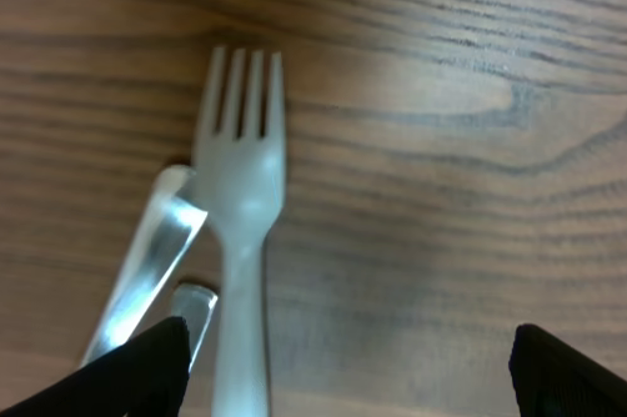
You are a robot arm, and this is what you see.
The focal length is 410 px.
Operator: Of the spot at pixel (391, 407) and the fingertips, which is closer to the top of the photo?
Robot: the fingertips
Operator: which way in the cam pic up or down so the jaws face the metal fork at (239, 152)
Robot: up
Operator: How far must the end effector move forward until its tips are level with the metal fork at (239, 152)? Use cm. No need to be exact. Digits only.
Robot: 4
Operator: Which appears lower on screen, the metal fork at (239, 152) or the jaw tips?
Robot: the jaw tips
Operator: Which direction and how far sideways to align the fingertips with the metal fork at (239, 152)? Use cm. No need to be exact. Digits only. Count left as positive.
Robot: 3
